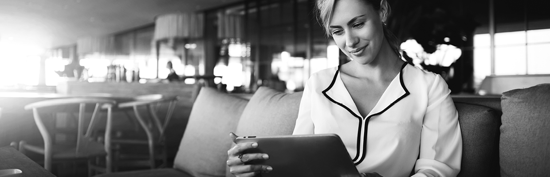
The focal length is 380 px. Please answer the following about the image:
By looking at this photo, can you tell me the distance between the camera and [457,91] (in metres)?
6.79

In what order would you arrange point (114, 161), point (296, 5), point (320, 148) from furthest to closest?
point (296, 5), point (114, 161), point (320, 148)

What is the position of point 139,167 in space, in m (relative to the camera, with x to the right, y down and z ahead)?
(-1.19, 0.70, 3.37)

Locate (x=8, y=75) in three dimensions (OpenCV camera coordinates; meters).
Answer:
(-12.13, -0.57, 17.44)

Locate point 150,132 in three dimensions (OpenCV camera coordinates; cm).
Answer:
(-92, 33, 284)

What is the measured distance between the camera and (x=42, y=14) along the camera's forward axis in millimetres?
10945

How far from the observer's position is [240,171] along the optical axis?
3.25 feet

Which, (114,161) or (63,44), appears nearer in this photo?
(114,161)

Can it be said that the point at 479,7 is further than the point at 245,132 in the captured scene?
Yes

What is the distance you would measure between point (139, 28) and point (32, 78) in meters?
7.85

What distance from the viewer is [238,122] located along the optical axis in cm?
169

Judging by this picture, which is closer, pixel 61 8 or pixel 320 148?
pixel 320 148

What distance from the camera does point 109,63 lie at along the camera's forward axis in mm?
15664

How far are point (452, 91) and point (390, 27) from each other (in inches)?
133

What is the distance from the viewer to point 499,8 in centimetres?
637

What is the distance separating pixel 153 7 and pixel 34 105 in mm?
8521

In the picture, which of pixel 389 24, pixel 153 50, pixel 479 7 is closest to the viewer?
pixel 389 24

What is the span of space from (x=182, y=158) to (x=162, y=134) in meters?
1.30

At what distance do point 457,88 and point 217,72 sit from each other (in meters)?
6.78

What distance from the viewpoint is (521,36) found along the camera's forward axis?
6.23 metres

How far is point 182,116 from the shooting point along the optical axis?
142 inches

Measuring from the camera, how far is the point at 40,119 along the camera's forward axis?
7.34ft

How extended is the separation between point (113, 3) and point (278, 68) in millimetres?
4469
